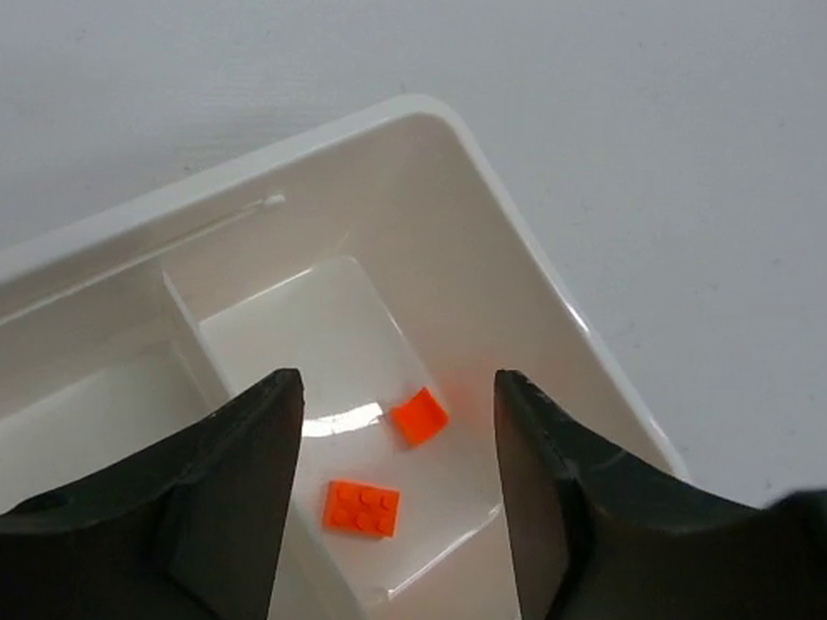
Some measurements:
how much further forward from fingertips to the small orange brick at pixel (355, 507)
=> around 9 mm
gripper to the small orange brick at pixel (355, 507): go left or go right?
=> left
